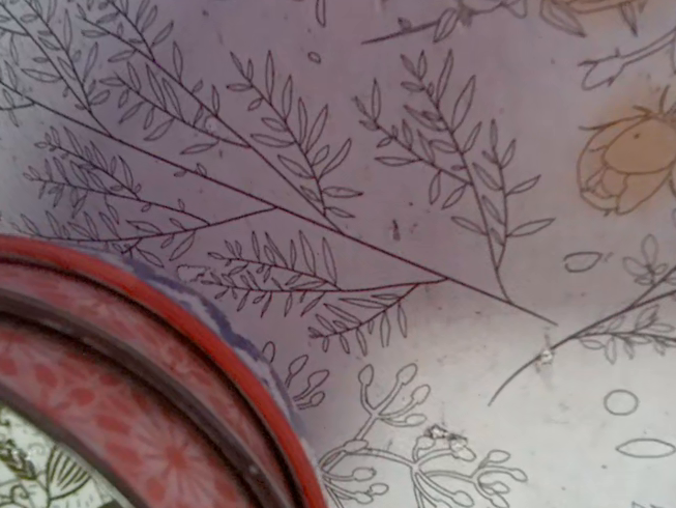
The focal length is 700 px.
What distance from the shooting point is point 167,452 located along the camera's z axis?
0.08 metres

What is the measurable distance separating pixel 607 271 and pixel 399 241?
43 mm

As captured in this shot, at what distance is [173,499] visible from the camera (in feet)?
0.25

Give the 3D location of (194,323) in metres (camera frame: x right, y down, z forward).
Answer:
(-0.022, 0.010, 0.104)

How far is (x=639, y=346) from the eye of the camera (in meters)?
0.15

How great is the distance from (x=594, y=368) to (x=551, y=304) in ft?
0.05

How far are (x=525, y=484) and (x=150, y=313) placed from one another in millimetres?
103

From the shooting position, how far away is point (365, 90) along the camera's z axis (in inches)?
5.94

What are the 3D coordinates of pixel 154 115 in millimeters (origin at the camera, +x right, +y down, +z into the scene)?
(-43, -29, 158)

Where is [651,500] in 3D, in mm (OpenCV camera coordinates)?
(68, 51, 160)

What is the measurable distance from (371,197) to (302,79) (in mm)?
28

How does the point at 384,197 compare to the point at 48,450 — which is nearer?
the point at 48,450

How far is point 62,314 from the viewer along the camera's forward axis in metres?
0.09

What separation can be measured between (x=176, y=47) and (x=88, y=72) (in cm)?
2.2

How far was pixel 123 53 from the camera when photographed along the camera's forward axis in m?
0.16

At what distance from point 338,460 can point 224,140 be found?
0.08 m

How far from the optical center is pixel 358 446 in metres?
0.17

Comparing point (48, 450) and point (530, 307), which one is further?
point (530, 307)

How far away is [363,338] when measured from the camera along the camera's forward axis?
0.16 metres

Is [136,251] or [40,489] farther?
[136,251]

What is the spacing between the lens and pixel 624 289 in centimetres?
15.2
